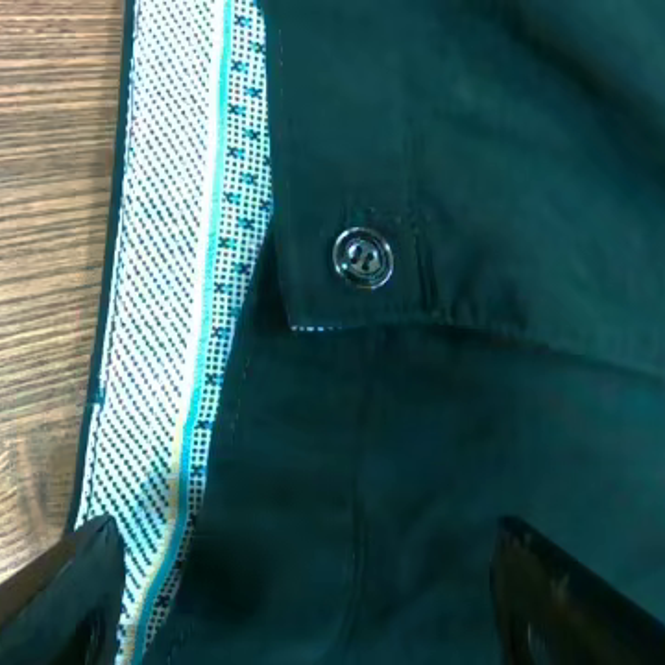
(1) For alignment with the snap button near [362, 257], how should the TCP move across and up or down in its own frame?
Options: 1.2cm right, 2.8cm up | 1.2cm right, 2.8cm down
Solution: 1.2cm right, 2.8cm up
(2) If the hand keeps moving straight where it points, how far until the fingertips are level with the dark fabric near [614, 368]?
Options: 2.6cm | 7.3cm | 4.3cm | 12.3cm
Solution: 7.3cm
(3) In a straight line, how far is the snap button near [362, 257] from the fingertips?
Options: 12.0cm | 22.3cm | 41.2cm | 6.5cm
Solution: 6.5cm
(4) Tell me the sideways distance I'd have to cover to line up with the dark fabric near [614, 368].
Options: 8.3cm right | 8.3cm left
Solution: 8.3cm right
